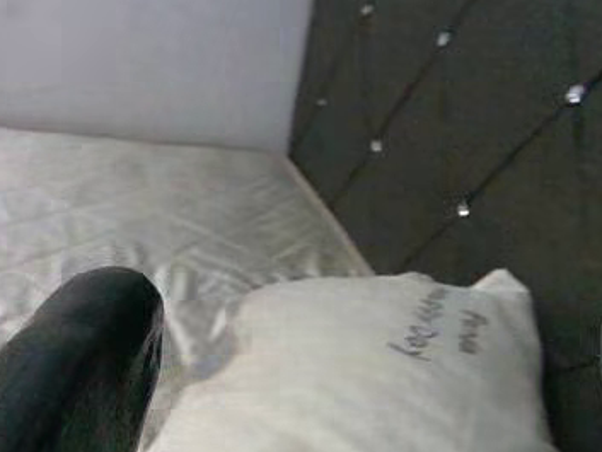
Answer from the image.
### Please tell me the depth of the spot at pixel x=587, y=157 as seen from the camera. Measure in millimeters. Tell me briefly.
From the viewpoint of this photo, the spot at pixel x=587, y=157 is 620 mm away.

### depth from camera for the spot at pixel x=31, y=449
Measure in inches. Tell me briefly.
Measured from the camera, the spot at pixel x=31, y=449 is 2.5 in away.

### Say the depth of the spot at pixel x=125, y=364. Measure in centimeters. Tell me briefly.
In camera coordinates, the spot at pixel x=125, y=364 has a depth of 8.5 cm.

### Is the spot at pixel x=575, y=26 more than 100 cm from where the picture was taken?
no

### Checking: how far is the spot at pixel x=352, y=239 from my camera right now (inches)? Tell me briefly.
The estimated depth of the spot at pixel x=352, y=239 from the camera is 42.7 in.

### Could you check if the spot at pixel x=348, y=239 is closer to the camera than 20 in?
no

